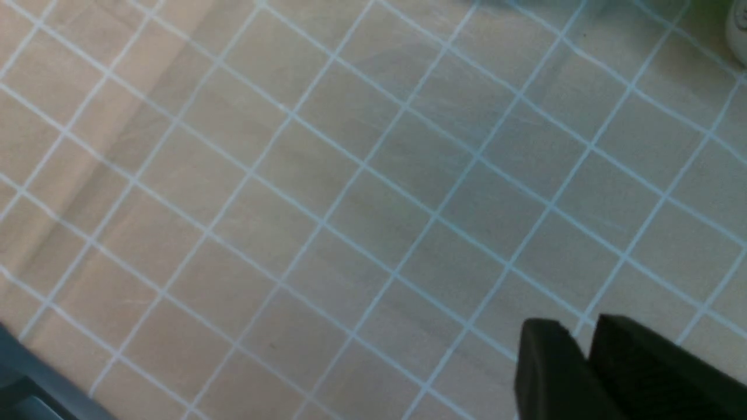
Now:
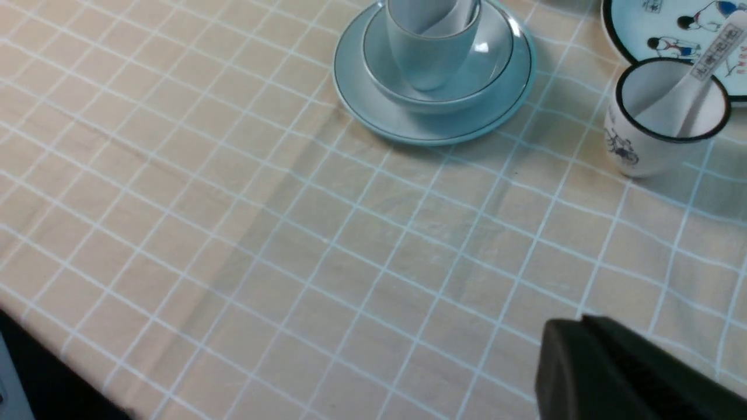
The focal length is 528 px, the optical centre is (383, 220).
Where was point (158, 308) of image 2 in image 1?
[29, 178]
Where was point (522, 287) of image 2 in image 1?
[552, 217]
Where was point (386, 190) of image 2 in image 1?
[380, 37]
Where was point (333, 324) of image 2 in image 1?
[282, 236]
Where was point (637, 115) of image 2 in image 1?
out of view
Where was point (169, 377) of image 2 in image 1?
[47, 279]
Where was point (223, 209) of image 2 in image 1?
[125, 31]
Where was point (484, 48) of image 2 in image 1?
out of view
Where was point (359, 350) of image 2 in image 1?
[314, 277]
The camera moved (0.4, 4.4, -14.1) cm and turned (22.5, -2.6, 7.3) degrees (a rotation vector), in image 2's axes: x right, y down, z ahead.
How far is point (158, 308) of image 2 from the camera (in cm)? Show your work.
Match in image 1: (29, 178)
Lens distortion: small
With the camera's turn undone = (29, 178) rotated by (-22.5, 2.6, -7.3) degrees = (53, 436)
Shift in y = 436 - 308 = 128 px
Pixels from centre = 436 - 220 = 216 px
Depth = (focal length * move down - pixels from centre * move ahead) / shift = (528 * 4.4 - 216 * (-14.1)) / 128 = (2323.2 - (-3045.6)) / 128 = 5368.8 / 128 = 41.9 cm
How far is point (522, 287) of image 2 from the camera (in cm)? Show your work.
Match in image 1: (552, 217)
Lens distortion: small
With the camera's turn undone = (552, 217) rotated by (-22.5, 2.6, -7.3) degrees = (604, 410)
Shift in y = 410 - 287 = 123 px
Pixels from centre = 410 - 220 = 190 px
Depth = (focal length * move down - pixels from centre * move ahead) / shift = (528 * 4.4 - 190 * (-14.1)) / 123 = (2323.2 - (-2679)) / 123 = 5002.2 / 123 = 40.7 cm
